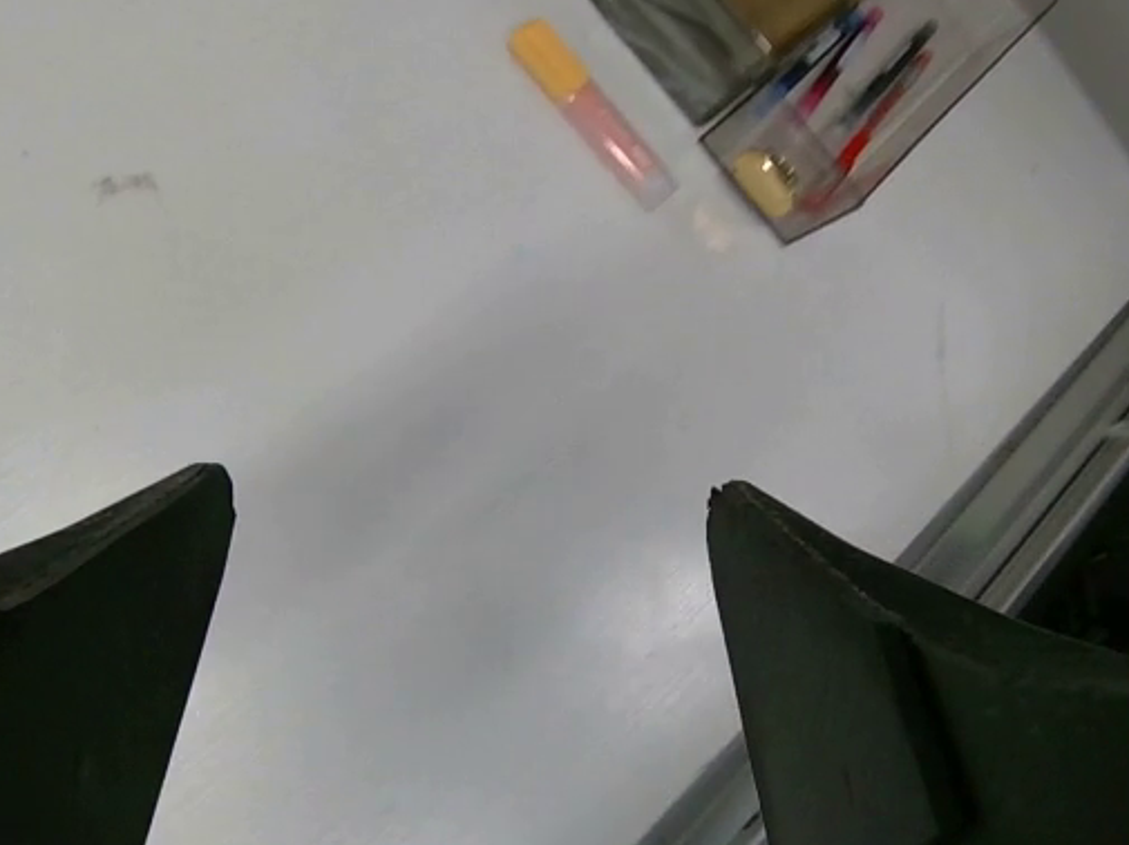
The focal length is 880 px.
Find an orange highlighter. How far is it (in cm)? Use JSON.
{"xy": [537, 45], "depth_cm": 44.9}
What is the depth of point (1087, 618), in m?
0.50
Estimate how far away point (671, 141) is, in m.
0.48
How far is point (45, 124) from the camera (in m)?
0.38
